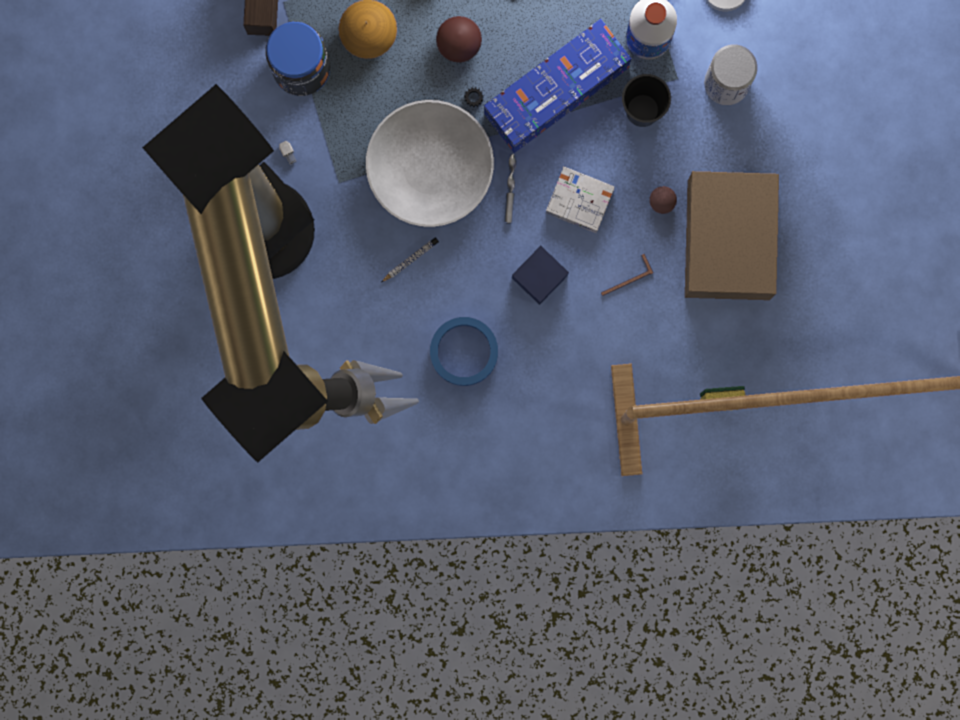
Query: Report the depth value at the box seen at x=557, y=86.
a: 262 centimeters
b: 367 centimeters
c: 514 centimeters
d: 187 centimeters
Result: b
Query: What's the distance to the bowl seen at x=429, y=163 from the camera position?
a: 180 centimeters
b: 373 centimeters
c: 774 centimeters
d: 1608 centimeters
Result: b
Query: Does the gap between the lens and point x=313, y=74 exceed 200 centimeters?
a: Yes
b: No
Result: a
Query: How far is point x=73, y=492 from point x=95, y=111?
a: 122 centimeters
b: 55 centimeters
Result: b
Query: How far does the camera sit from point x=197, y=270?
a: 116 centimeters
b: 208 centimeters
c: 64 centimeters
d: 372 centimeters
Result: d
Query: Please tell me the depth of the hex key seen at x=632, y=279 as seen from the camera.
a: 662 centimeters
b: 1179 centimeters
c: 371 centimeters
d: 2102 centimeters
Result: c
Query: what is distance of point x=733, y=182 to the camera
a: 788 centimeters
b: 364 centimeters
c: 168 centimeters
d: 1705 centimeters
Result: b
